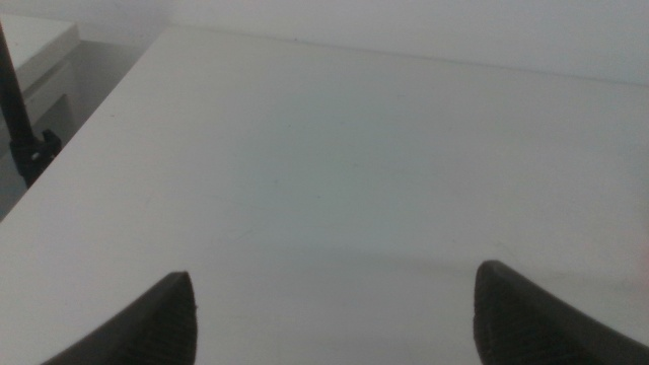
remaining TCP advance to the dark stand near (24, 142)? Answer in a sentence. Moving straight along its axis, the tool tip reaches the level of the dark stand near (24, 142) after 12.0 inches.
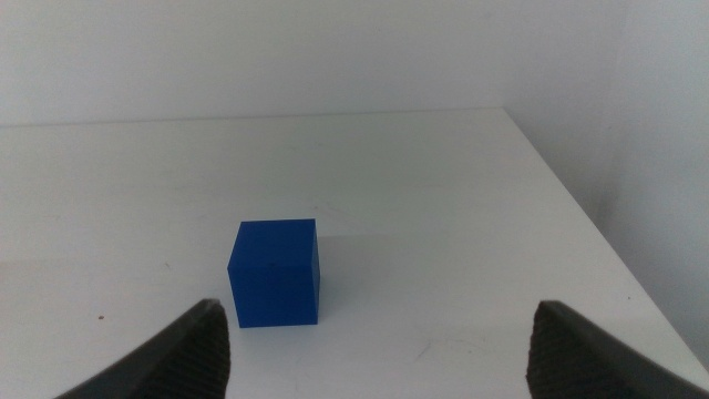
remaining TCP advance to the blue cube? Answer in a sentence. Moving straight along its axis, the tool tip reaches the level of the blue cube after 6.4 inches.
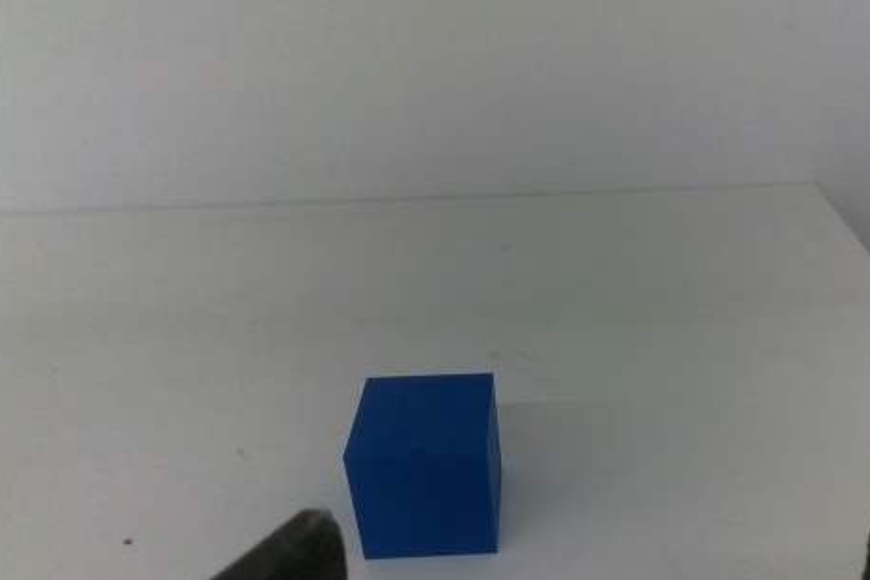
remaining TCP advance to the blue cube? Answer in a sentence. Moving straight along its axis, the tool tip reaches the level of the blue cube after 6.4 inches.
